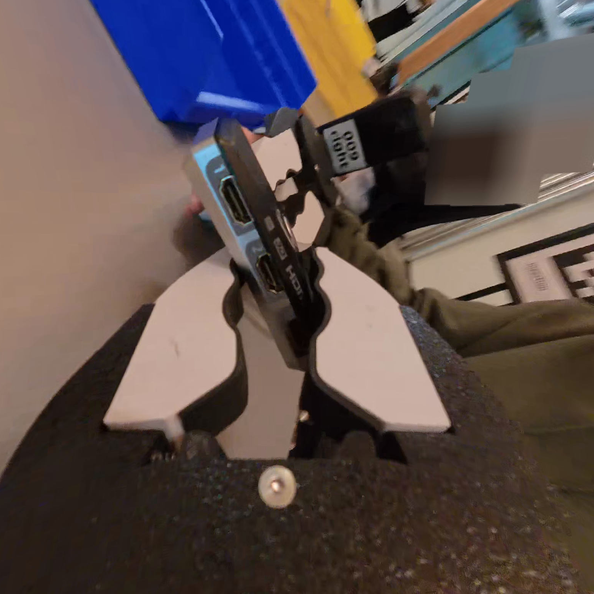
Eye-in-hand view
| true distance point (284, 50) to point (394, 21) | 3129 mm |
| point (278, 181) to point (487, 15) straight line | 4108 mm |
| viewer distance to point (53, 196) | 183 mm |
